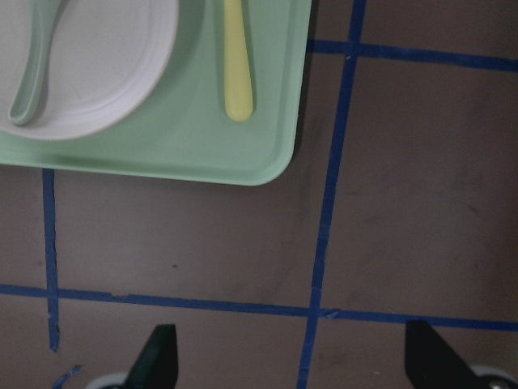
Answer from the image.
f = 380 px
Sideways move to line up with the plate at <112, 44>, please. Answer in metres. Left 0.128 meters
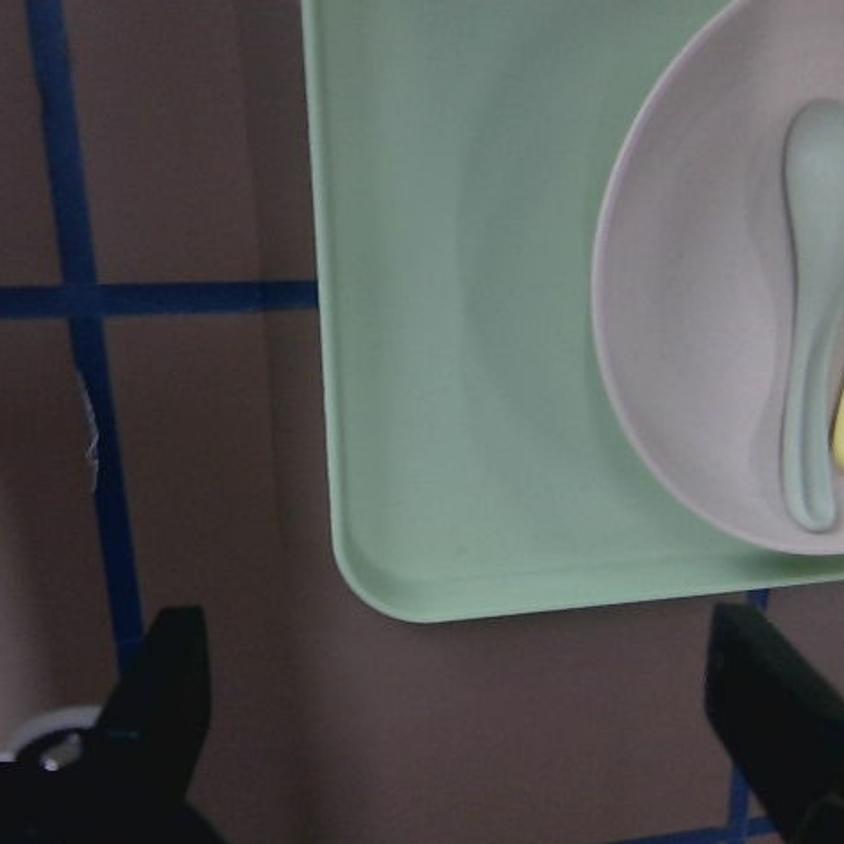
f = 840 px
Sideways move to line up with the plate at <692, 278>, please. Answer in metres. Right 0.086 meters
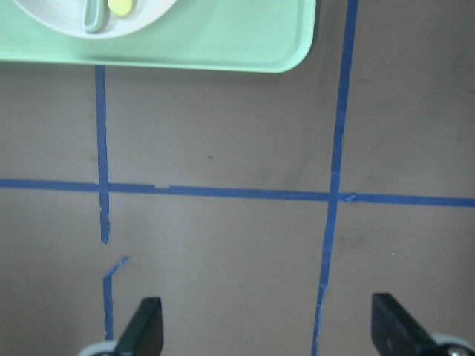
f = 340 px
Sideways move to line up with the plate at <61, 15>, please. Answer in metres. Left 0.173 meters
